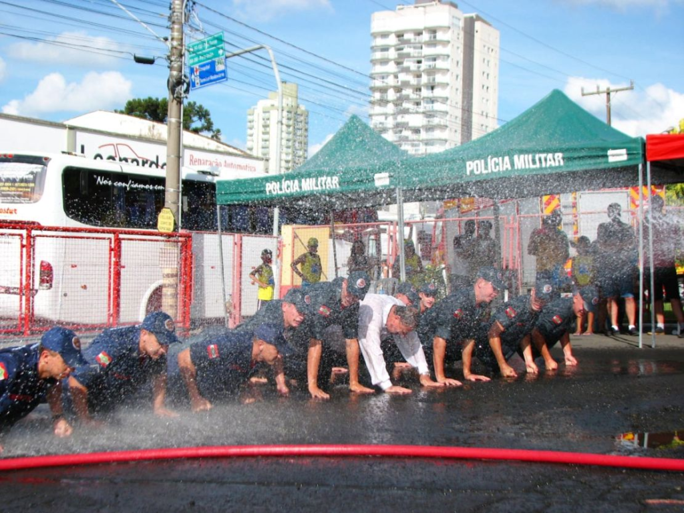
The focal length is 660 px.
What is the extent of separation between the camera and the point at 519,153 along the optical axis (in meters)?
8.32

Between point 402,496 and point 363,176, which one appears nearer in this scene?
point 402,496

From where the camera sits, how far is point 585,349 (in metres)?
9.48

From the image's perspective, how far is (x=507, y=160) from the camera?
27.6 feet

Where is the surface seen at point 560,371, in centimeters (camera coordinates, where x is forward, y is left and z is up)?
(789, -261, -137)

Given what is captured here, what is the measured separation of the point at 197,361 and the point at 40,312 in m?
4.05

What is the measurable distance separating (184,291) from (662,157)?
6.62 meters

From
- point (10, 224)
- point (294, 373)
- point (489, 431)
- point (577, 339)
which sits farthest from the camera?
point (577, 339)

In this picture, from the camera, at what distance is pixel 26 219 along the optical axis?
10.7 metres

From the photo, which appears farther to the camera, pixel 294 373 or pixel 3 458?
pixel 294 373

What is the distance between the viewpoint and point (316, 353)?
6441 mm

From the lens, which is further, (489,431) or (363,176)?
(363,176)

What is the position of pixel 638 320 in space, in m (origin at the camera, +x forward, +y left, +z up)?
(11.30, -5.06, -1.10)

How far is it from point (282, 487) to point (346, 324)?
275 cm

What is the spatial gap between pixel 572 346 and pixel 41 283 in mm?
7436

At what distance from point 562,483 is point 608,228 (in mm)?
7083

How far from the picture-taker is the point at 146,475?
4.16m

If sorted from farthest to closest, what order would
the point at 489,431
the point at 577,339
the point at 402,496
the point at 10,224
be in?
the point at 577,339
the point at 10,224
the point at 489,431
the point at 402,496

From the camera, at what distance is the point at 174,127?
1077 cm

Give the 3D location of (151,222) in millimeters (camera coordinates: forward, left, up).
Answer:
(12703, 3660, 647)

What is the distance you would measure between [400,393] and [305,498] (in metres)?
3.01

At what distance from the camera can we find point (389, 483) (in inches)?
159

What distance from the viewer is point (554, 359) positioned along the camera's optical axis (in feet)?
29.1
